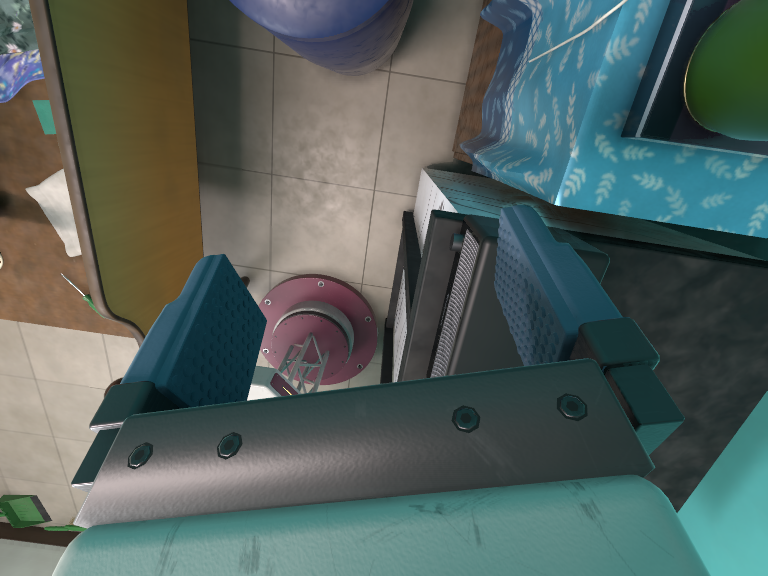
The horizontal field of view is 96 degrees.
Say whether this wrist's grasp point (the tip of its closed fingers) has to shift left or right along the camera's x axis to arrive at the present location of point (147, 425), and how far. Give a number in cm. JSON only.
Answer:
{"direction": "left", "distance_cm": 4.2}

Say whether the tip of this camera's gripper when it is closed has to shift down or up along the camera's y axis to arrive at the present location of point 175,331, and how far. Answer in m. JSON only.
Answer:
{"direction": "down", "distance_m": 0.018}

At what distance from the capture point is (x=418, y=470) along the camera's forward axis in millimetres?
56

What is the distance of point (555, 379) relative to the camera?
0.205 feet

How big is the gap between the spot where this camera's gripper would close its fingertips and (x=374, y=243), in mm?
1317

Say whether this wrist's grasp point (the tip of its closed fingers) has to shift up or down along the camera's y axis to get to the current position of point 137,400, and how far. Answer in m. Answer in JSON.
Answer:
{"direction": "down", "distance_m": 0.033}

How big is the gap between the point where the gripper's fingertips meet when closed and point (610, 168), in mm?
402

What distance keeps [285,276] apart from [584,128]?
1305mm

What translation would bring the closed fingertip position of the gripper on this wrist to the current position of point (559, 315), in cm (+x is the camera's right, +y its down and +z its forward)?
(4.6, 1.3, -5.1)

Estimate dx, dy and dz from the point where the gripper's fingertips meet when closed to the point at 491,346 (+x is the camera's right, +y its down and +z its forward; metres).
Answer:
(0.125, 0.071, 0.253)

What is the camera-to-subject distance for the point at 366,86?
1.214 meters

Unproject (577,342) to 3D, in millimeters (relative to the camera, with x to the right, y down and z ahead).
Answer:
(44, 12, 78)

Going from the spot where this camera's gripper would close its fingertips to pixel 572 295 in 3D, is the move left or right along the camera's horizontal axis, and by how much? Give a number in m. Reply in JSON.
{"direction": "right", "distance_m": 0.050}

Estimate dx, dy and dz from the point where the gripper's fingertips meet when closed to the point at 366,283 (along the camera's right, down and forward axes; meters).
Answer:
(-0.070, -0.013, 1.377)

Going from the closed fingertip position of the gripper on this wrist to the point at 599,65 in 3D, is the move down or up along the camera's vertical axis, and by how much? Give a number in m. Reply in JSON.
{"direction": "up", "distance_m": 0.228}

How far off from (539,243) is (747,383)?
690mm

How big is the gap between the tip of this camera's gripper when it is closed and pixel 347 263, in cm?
135.6

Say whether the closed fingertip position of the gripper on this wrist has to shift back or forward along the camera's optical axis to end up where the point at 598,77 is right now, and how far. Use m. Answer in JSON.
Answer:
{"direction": "forward", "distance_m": 0.236}

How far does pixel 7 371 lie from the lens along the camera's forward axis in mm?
1777

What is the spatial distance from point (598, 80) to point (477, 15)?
3.299 ft
